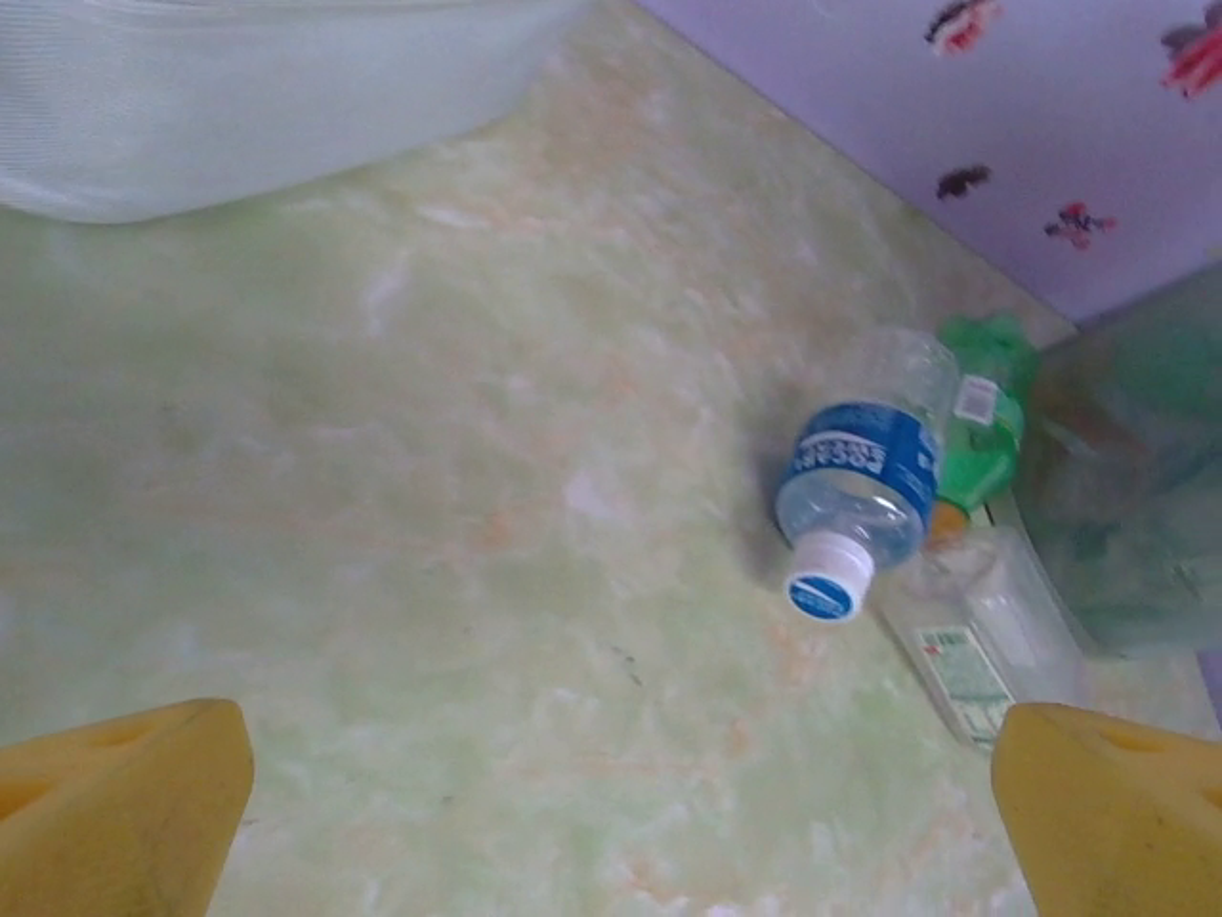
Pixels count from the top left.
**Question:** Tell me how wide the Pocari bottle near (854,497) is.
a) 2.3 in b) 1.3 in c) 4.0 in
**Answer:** a

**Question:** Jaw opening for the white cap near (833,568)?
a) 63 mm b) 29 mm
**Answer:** b

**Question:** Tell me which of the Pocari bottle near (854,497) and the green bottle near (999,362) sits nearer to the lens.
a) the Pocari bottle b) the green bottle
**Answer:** a

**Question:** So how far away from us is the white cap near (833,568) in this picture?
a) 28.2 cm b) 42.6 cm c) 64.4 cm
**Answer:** a

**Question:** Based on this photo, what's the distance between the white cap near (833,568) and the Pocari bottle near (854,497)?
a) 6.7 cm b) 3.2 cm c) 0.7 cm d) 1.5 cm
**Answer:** b

